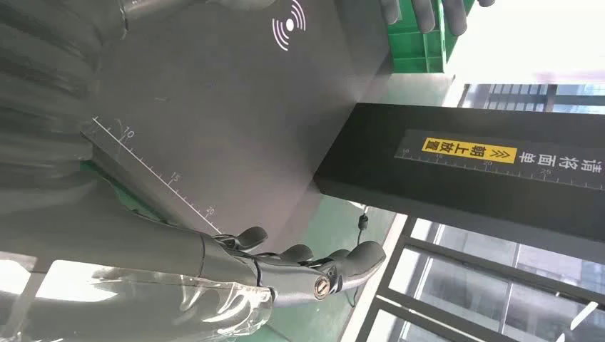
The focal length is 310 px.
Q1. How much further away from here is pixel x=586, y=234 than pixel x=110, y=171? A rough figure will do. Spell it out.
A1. four centimetres

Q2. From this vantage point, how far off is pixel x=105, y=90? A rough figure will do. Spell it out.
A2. twenty centimetres

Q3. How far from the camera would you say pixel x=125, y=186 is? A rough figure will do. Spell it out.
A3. twenty-two centimetres

